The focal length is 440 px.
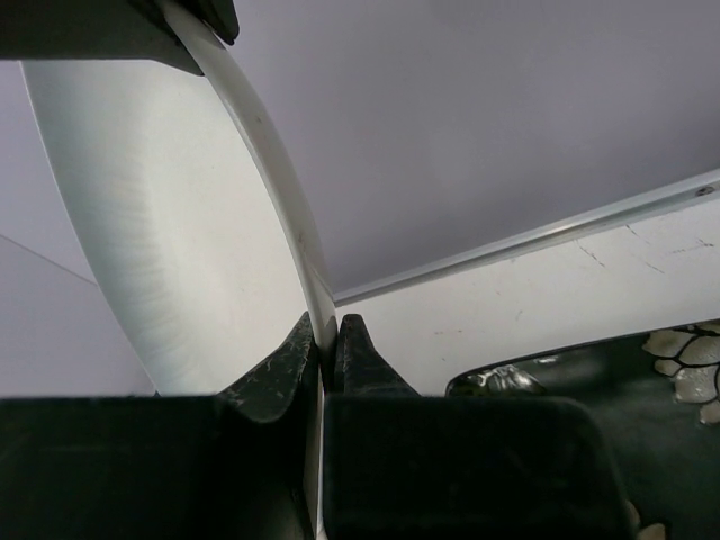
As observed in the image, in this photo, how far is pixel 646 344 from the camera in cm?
23.9

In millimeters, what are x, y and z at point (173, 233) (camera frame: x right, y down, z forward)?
(-84, -19, 209)

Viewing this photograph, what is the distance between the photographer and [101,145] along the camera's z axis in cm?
19.6

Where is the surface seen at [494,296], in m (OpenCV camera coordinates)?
(0.111, 0.017, 0.343)

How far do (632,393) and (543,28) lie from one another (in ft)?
0.709

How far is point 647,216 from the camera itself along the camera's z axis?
303mm

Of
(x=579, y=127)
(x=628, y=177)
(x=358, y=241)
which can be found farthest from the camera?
(x=358, y=241)

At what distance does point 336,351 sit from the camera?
0.110m

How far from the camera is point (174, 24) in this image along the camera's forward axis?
9.8 cm

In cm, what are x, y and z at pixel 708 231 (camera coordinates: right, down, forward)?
(22.1, -2.7, 27.0)

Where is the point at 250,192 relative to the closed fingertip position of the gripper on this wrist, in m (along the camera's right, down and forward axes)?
(-0.031, -0.046, 0.010)

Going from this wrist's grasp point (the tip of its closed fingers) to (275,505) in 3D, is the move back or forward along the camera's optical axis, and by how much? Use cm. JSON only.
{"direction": "back", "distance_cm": 8.4}

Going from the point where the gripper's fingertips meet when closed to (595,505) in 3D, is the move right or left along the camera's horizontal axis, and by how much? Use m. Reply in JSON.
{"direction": "right", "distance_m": 0.022}

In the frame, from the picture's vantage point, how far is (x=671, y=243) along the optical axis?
0.280 metres

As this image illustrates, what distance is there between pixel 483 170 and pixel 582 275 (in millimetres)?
110

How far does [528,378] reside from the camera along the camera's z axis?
27.2cm

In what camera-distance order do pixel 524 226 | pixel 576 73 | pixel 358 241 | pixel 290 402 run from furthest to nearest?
pixel 358 241 > pixel 524 226 > pixel 576 73 > pixel 290 402

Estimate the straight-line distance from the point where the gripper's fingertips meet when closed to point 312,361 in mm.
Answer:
47

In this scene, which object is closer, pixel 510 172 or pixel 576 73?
pixel 576 73

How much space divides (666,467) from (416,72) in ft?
0.874

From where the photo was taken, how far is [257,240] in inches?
6.62

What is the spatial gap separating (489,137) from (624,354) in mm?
175

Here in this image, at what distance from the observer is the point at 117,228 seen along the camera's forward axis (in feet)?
0.732

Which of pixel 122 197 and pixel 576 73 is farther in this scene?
pixel 576 73

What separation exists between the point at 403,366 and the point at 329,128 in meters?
0.197

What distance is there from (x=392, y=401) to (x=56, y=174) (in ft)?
0.757
